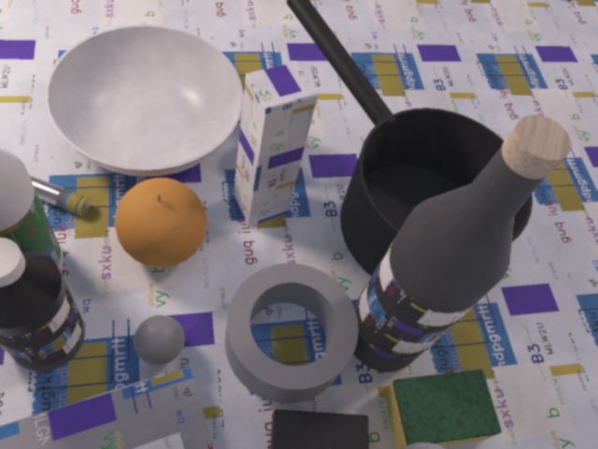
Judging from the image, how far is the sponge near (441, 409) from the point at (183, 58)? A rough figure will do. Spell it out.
Forty-six centimetres.

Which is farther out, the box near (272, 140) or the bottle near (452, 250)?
The box.

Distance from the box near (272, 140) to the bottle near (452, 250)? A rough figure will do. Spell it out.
Nineteen centimetres.

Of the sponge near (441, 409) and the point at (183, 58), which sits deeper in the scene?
The point at (183, 58).

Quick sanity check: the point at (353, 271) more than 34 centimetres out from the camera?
Yes.

